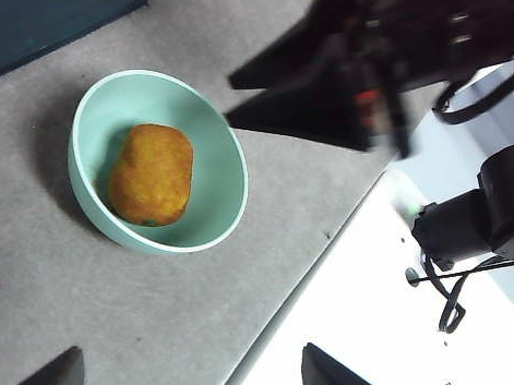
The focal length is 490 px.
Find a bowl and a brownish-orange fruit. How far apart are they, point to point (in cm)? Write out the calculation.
Bowl: at (99, 130), depth ≈ 33.1 cm
Brownish-orange fruit: at (152, 173), depth ≈ 30.7 cm
Difference across the image ≈ 4.9 cm
Depth difference = 33.1 - 30.7 = 2.4 cm
Distance = sqrt(difference across the image^2 + depth difference^2) = sqrt(4.9^2 + 2.4^2) = 5.5 cm
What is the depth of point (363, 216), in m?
0.47
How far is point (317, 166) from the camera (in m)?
0.46
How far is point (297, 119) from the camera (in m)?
0.29
